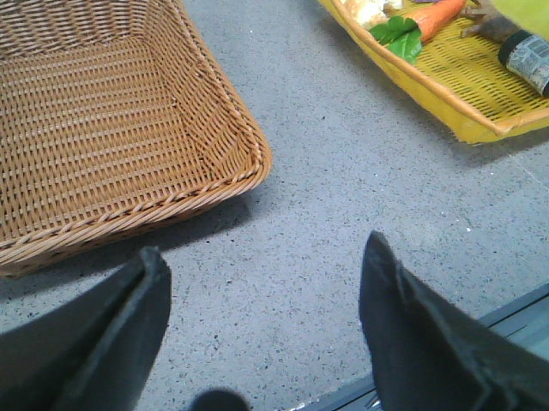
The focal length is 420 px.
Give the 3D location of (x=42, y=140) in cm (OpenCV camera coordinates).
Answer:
(-21.0, -4.1, 38.3)

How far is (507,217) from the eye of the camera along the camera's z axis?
0.380 m

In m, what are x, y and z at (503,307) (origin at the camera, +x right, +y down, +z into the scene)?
(0.172, 0.092, 0.321)

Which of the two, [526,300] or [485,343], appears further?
[526,300]

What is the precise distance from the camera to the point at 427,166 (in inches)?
16.31

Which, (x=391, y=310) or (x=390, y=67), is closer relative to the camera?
(x=391, y=310)

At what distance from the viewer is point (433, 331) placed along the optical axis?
78 millimetres

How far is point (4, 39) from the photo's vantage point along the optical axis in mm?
452

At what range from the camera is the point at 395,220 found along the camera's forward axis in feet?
1.210

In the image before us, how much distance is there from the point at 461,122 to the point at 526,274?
0.143 metres

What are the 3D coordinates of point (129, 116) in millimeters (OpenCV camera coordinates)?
(-143, -69, 412)

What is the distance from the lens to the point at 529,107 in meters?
0.478

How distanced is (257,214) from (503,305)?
20.4cm

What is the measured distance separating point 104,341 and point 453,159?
1.341ft

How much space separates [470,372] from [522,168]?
419 mm

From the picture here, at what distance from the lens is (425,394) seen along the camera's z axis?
79 mm

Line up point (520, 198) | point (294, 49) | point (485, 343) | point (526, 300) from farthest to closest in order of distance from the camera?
1. point (294, 49)
2. point (520, 198)
3. point (526, 300)
4. point (485, 343)

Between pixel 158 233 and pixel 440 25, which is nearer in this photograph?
pixel 158 233

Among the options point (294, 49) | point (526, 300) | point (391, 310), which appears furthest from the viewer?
point (294, 49)

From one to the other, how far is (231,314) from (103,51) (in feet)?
1.125

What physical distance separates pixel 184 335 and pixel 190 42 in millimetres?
272

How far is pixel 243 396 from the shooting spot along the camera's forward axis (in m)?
0.268

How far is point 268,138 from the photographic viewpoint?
42.6 cm
